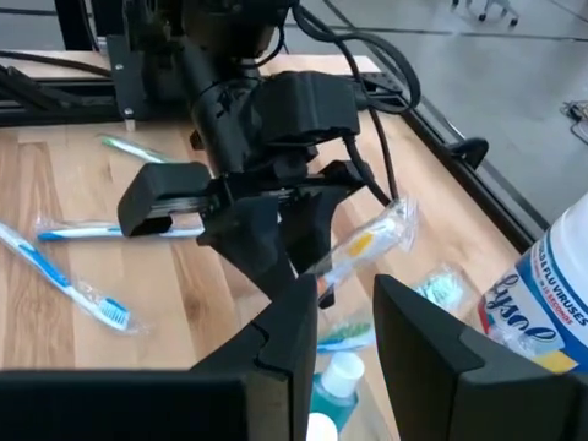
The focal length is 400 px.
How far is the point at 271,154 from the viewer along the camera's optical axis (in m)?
0.243

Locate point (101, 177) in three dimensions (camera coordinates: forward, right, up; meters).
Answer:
(0.442, -0.211, 0.048)

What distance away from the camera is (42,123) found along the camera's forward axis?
47.7 centimetres

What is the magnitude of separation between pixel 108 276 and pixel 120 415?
36.2cm

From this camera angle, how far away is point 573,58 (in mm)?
3803

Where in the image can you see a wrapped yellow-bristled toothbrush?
(369, 239)

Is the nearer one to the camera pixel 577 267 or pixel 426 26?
pixel 577 267

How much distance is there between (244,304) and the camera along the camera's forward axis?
370mm

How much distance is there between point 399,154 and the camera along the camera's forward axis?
582 mm

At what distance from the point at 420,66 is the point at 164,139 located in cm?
293.3

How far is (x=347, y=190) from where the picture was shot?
0.279m

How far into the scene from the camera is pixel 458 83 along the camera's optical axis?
2920mm

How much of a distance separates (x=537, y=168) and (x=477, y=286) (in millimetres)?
2318

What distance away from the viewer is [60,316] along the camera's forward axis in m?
0.331

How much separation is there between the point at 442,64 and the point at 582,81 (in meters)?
1.419

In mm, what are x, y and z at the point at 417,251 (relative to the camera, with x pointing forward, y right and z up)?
(457, 143, -36)

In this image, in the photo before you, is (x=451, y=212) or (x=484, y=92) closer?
(x=451, y=212)

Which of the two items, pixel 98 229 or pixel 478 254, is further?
pixel 478 254
